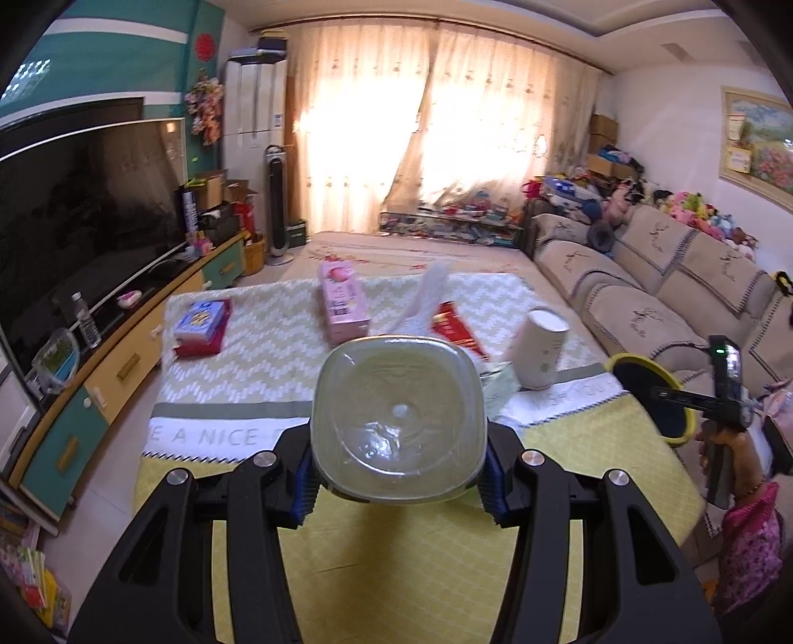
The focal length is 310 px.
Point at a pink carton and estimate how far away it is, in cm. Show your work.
Location: (341, 302)
Edge pixels: (323, 304), (363, 297)
Apparent span = √((363 − 323)² + (304 − 297)²) = 41 px
Actual span ≈ 5.7 cm
Distance = focal length × actual span ÷ apparent span = 310 × 5.7 ÷ 41 = 43.1 cm
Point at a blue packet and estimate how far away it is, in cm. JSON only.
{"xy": [200, 322], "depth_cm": 37.5}
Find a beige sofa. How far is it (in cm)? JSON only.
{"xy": [645, 277], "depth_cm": 149.5}
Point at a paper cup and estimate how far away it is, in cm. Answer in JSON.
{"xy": [541, 353], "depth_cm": 34.4}
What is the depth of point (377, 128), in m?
2.322
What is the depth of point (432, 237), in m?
2.584
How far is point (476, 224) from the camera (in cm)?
251.4
